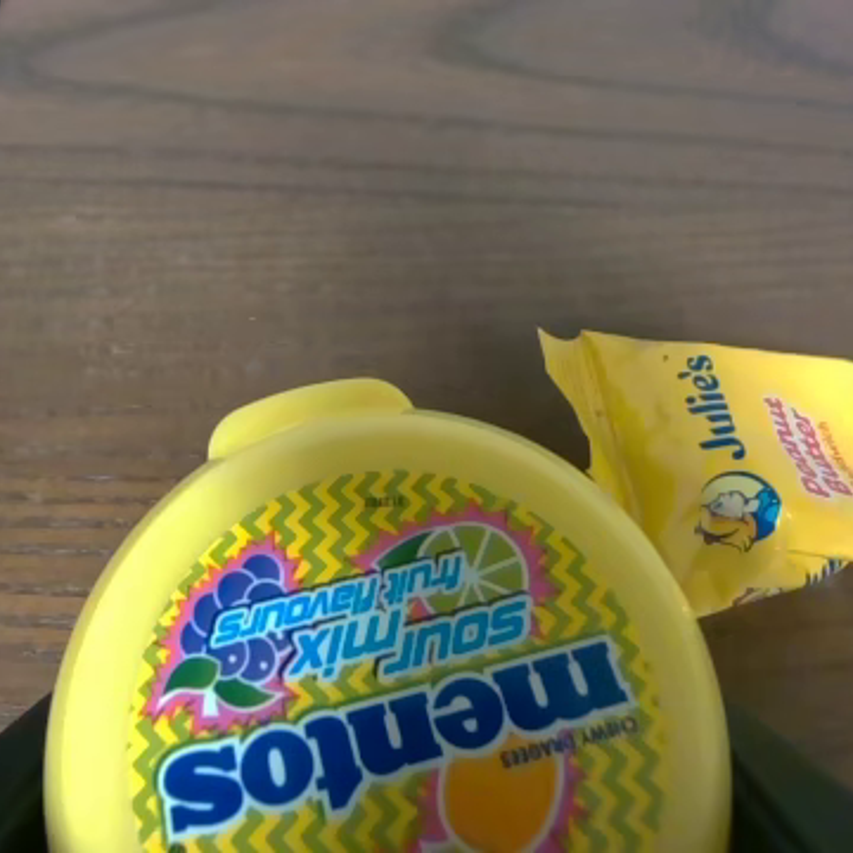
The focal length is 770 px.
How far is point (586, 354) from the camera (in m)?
0.156
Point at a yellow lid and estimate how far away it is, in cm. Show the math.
Location: (387, 664)
Edges: (82, 614), (691, 616)
Size in pixels = √((691 − 82)² + (616 − 614)²) = 609 px
Real size ≈ 5.6 cm
Distance = focal length × real size / size in pixels = 770 × 5.6 / 609 = 7.1 cm
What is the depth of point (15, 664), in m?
0.145
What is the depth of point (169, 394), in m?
0.174
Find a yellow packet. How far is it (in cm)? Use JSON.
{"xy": [792, 465], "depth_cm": 13.2}
